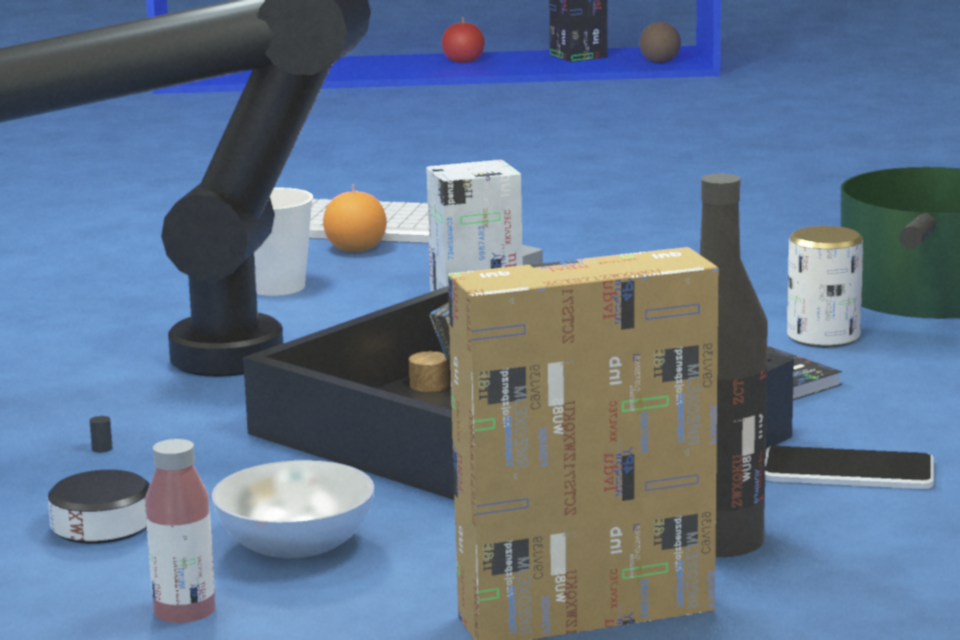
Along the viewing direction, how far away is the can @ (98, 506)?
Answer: I'd say 1.81 m.
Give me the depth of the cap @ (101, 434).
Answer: Approximately 2.01 m.
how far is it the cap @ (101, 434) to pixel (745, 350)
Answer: About 0.63 m, straight-line.
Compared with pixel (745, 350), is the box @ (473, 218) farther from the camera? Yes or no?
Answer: Yes.
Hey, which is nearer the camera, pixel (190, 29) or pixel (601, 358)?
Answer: Should be pixel (601, 358).
